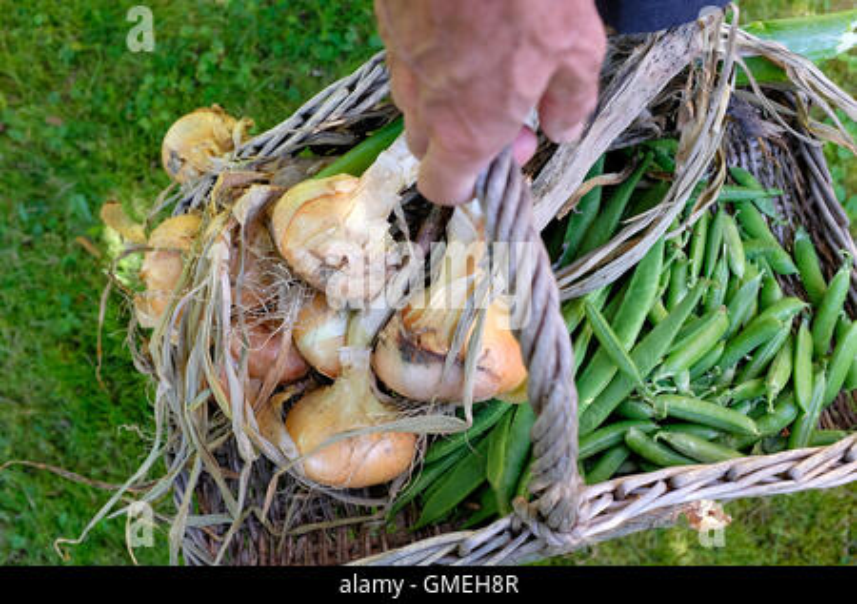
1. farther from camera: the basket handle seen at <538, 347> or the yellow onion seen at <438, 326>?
The yellow onion is further away.
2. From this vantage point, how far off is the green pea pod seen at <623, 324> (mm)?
It's about 714mm away.
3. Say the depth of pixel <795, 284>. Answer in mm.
About 809mm.
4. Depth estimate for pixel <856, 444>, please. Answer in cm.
It's 69.5cm away.
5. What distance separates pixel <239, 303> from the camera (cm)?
Around 66.4cm.
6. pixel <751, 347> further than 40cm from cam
Yes.
